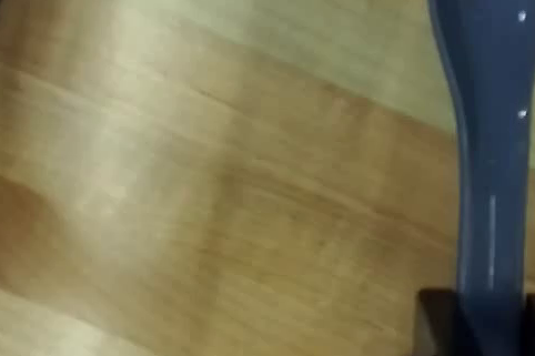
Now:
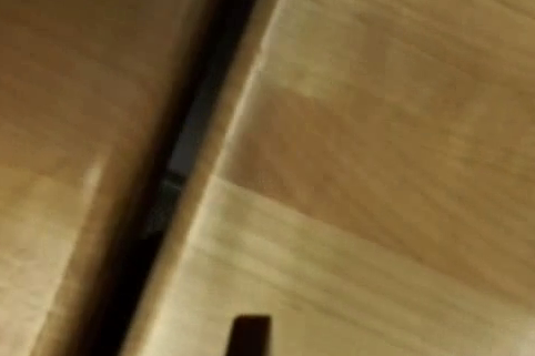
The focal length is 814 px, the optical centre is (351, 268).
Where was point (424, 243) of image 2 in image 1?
[138, 323]
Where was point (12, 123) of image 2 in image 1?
out of view
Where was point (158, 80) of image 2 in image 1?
out of view
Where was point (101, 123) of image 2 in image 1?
out of view
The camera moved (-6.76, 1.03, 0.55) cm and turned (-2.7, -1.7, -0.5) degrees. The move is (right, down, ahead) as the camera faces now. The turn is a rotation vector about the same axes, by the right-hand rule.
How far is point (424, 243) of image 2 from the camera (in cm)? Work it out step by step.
In image 1: (138, 323)
Lens distortion: small
With the camera's turn undone = (138, 323) rotated by (2.7, 1.7, 0.5) degrees = (164, 283)
Disparity in x = 164 - 424 = -260 px
Pixels from centre = 164 - 351 = -187 px
Depth = (focal length * move right - pixels from centre * move ahead) / disparity = (814 * (-6.76) - (-187) * 0.55) / (-260) = (-5502.64 - (-102.85)) / (-260) = -5399.79 / (-260) = 20.8 cm
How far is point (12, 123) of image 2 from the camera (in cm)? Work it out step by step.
In image 1: out of view, so can't triangulate
Depth by eye ≈ 20.4 cm
